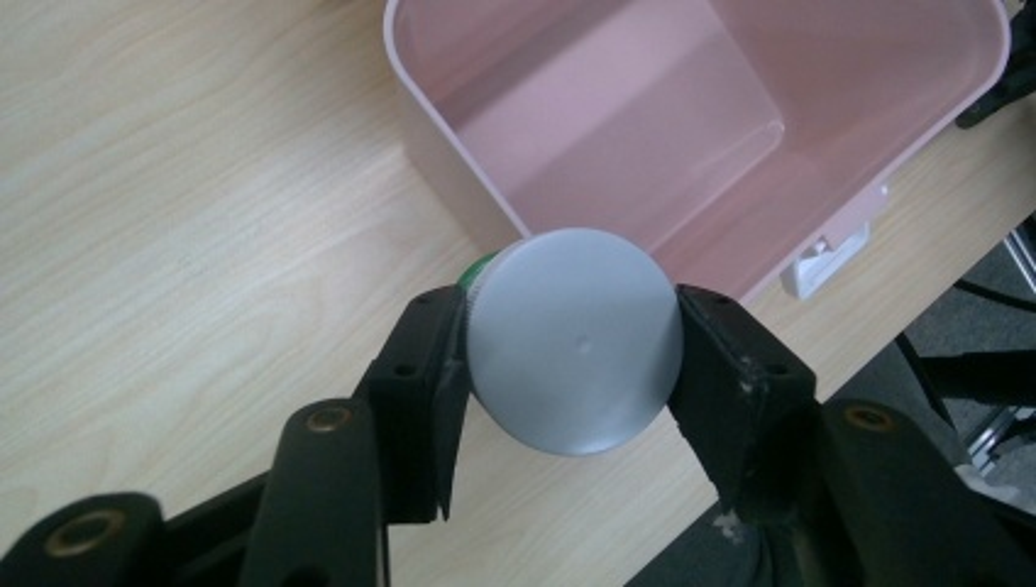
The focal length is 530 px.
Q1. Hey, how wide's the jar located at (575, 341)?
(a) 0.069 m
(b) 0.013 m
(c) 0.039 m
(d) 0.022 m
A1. (c)

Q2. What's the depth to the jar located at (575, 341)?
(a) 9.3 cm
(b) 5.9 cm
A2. (a)

